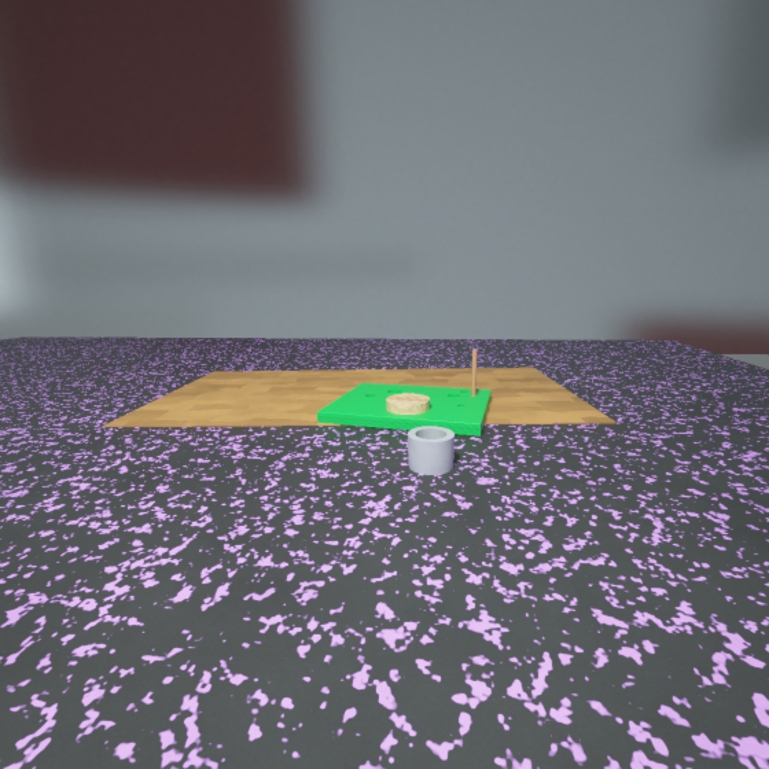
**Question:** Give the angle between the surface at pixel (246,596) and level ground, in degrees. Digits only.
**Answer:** 0

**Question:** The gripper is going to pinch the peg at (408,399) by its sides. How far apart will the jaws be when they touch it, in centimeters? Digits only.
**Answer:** 3.8

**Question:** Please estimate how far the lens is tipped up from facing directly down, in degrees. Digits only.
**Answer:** 77

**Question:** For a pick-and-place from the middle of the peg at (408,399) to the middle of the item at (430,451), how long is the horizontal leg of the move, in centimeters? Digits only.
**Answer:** 9.8

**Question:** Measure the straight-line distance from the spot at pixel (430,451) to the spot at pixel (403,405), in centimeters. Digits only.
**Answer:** 9.5

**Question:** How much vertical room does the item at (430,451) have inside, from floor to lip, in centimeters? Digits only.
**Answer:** 2.0

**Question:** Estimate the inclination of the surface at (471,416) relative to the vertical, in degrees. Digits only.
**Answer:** 89

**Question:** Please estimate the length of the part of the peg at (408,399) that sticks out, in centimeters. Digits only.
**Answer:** 0.8

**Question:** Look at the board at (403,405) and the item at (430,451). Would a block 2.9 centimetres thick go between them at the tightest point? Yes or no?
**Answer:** yes

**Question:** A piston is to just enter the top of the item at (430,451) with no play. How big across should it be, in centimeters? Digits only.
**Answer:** 2.1

